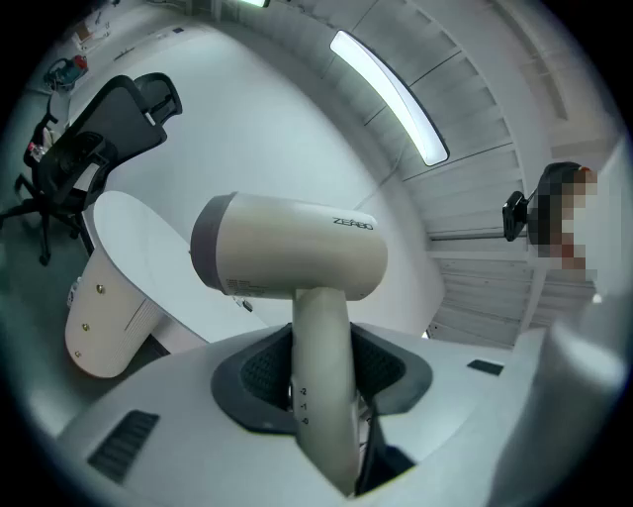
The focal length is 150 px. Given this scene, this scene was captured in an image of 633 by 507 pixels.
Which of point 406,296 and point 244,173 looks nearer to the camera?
point 244,173

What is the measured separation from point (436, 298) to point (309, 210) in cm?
238.4

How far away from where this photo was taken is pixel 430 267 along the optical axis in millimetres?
1603

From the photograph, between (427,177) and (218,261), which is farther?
(427,177)

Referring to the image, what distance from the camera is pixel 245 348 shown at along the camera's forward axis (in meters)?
0.066

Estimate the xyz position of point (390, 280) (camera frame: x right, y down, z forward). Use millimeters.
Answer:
(675, 270, 1297)

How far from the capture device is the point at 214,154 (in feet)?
2.478

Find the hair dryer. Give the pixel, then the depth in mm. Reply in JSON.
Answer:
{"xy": [296, 254], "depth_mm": 92}

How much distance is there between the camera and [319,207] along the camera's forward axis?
10.3 cm

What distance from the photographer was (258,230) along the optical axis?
3.41 inches

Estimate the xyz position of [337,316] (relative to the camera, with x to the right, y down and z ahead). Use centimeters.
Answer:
(1.3, 4.3, 9.4)

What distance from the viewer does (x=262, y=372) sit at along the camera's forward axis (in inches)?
2.47

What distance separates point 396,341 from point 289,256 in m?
0.079

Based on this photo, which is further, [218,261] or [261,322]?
[261,322]

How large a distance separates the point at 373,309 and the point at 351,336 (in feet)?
4.245

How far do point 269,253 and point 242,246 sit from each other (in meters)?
0.017

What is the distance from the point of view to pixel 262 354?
65mm

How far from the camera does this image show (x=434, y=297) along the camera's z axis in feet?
5.463
